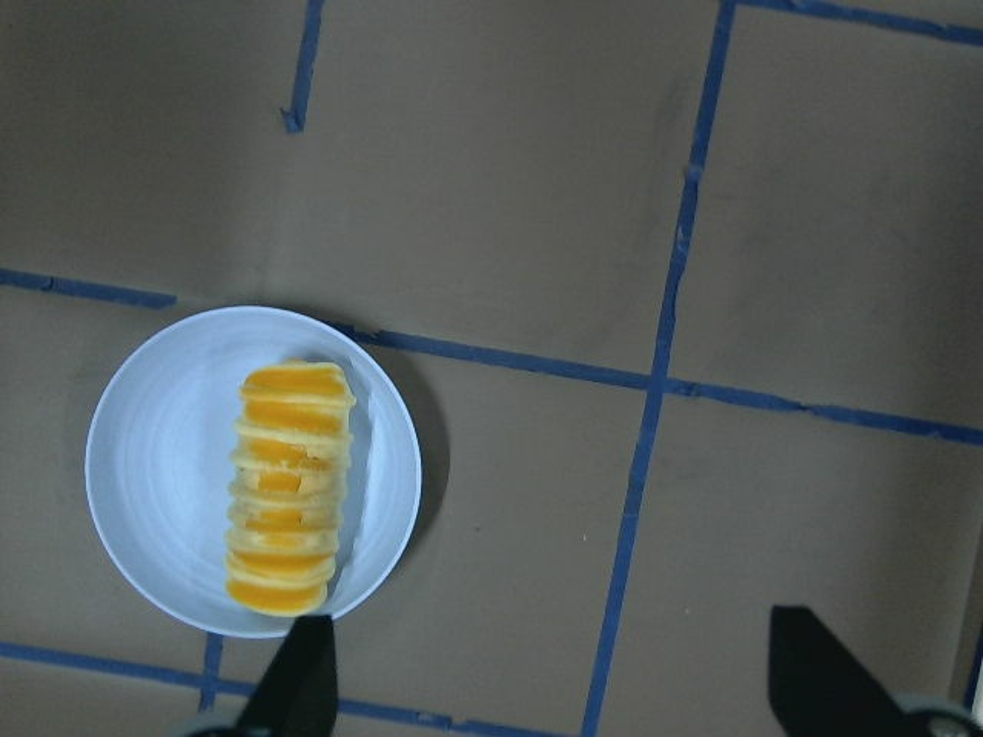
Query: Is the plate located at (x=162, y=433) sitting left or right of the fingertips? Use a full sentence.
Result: To line up with the plate, the gripper must shift left.
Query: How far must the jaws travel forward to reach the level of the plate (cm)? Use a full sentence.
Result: Measured along the approach axis, the fingertips are short of the plate by 27.7 centimeters.
